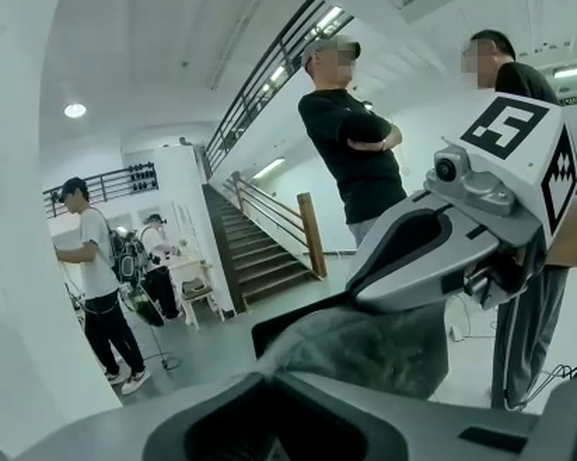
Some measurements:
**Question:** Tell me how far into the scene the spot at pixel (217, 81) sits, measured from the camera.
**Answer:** About 4600 mm.

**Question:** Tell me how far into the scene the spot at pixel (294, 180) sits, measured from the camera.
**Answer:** About 4522 mm.

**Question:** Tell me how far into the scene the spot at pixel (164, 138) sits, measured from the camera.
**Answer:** About 4597 mm.

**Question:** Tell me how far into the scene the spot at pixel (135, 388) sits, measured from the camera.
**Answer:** About 1008 mm.

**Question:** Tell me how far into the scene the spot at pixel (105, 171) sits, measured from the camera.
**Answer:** About 3693 mm.

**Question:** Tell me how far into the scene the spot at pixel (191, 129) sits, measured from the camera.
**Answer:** About 4959 mm.

